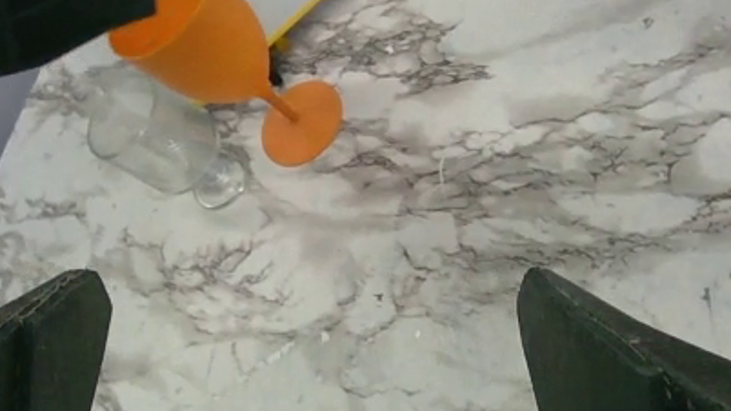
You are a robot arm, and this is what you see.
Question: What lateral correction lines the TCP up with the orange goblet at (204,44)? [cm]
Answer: Around 7.2 centimetres to the left.

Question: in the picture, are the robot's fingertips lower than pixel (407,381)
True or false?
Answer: False.

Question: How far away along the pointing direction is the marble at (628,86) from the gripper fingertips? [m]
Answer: Estimated 0.252 metres.

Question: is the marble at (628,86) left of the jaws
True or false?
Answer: False.

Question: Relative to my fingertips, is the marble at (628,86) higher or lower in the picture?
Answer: The marble at (628,86) is higher in the picture.

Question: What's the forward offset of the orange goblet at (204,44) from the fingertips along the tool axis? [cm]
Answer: 26.5 centimetres forward.

